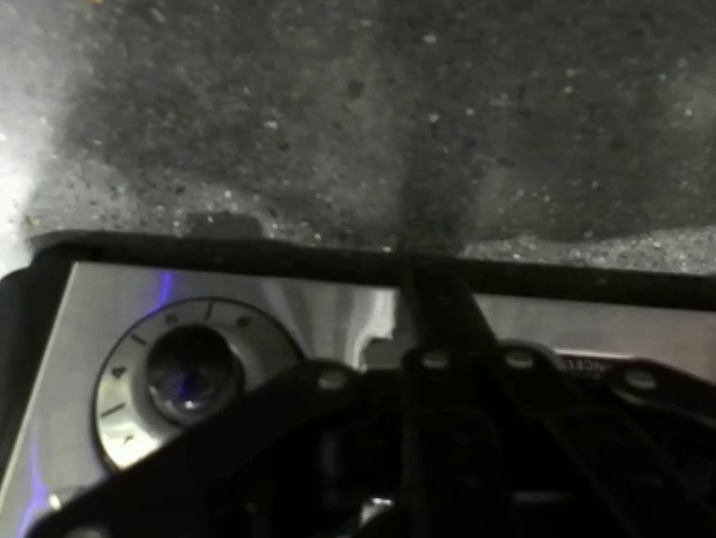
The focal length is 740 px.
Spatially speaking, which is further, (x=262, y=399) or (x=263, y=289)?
(x=263, y=289)

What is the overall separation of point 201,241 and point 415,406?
0.110 meters

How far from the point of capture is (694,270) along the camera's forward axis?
20.4 centimetres

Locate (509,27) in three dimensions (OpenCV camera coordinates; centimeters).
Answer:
(2.8, -4.5, 13.7)

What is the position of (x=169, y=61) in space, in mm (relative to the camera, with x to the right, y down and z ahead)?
(-39, -42, 146)

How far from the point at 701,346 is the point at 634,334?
16mm

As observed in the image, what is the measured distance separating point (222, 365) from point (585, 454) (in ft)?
0.282

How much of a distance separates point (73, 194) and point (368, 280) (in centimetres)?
8.2

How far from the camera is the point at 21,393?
174mm

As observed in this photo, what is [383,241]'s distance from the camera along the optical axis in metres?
0.199

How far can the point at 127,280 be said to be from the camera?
7.49 inches

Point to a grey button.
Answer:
(382,353)

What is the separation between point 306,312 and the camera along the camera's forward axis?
0.189m

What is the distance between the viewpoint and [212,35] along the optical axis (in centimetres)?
14.0

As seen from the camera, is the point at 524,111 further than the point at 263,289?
No

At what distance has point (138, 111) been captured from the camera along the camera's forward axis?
0.523 ft

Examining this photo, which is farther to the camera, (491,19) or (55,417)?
(55,417)

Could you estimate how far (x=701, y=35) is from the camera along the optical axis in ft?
0.453
